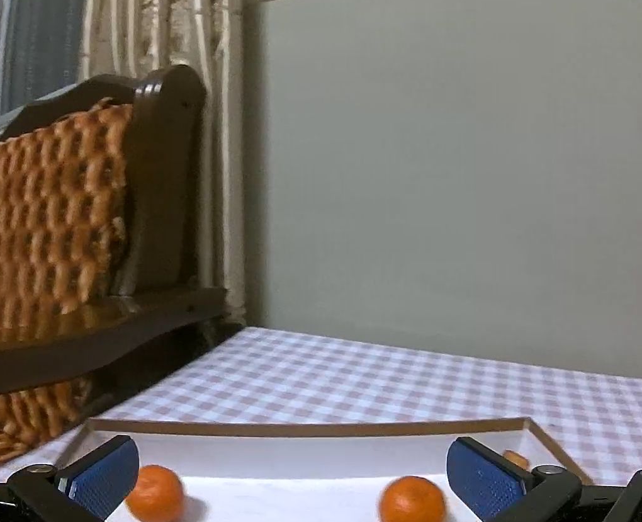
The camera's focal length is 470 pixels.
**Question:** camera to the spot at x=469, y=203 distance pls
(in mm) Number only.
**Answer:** 596

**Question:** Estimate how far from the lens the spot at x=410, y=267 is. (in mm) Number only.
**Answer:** 636

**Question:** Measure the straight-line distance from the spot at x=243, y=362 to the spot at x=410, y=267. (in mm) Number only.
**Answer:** 259

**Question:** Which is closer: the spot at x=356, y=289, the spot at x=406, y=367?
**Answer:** spot at x=406, y=367

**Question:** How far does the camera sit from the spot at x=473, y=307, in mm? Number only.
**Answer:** 606

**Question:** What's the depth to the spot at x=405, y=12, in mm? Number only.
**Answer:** 597

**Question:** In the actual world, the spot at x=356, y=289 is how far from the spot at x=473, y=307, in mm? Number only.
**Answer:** 167

